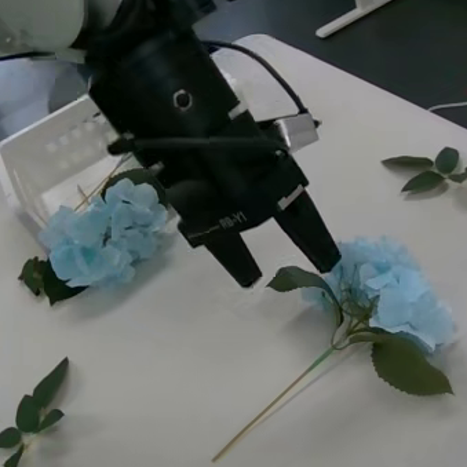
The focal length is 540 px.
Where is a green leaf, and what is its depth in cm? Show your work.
Pixel: (47, 389)
Edge pixels: (37, 404), (67, 358)
Apparent size = √((67 - 37)² + (404 - 358)²) = 55 px
Real size ≈ 6.4 cm
Depth = focal length × real size / apparent size = 540 × 6.4 / 55 = 62.8 cm
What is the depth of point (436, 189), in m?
0.69
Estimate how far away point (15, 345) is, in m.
0.72
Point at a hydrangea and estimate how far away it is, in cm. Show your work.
Pixel: (109, 241)
Edge pixels: (51, 264), (166, 212)
Apparent size = √((166 - 51)² + (264 - 212)²) = 126 px
Real size ≈ 16.9 cm
Depth = focal length × real size / apparent size = 540 × 16.9 / 126 = 72.4 cm
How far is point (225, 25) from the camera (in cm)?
320.7
